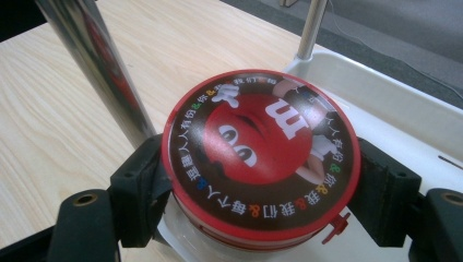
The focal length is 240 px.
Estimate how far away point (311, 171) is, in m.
0.075
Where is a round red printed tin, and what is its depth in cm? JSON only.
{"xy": [261, 151], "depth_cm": 7.8}
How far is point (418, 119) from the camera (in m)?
0.209
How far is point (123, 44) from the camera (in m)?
0.340
